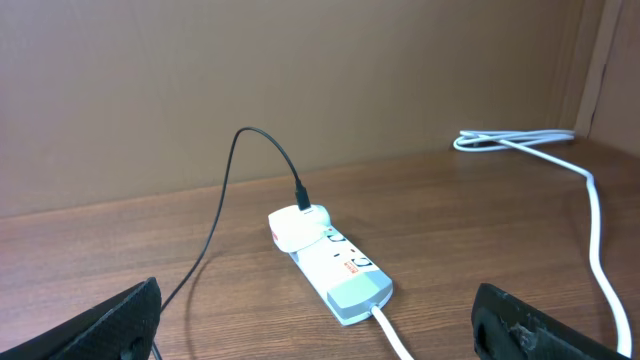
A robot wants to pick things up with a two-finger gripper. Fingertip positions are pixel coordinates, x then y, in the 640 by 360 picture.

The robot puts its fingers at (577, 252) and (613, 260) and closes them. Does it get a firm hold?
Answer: No

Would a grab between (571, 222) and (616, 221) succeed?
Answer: Yes

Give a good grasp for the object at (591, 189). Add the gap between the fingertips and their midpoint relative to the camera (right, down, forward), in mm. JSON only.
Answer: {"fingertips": [[577, 210], [607, 214]], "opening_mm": 29, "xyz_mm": [342, 41, 398]}

